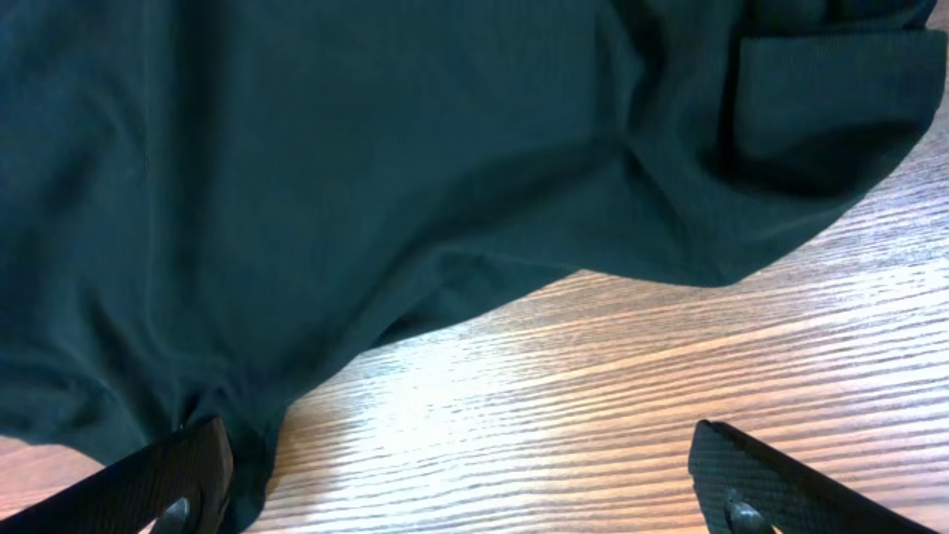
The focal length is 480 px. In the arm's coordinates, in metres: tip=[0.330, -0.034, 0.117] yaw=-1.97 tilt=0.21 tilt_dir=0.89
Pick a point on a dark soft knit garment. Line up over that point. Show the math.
Dark soft knit garment: at (307, 175)
Going straight down, the gripper lands at: (528, 251)
Gap right in the image ≈ -0.106 m
Gap up in the image ≈ 0.025 m
Image right, in the arm's axes = (cos(yaw), sin(yaw)) = (cos(-1.97), sin(-1.97)) = (-0.389, -0.921)
Image up, in the arm's axes = (-sin(yaw), cos(yaw)) = (0.921, -0.389)
Move = gap right × image right + gap up × image up = -0.106 × (-0.389, -0.921) + 0.025 × (0.921, -0.389) = (0.064, 0.088) m
Target = tip + move = (0.330, -0.034) + (0.064, 0.088) = (0.394, 0.054) m
Length of the move = √(0.064² + 0.088²) = 0.109 m
Lined up to begin with (within 0.02 m)? 0.109 ≥ 0.02, so no
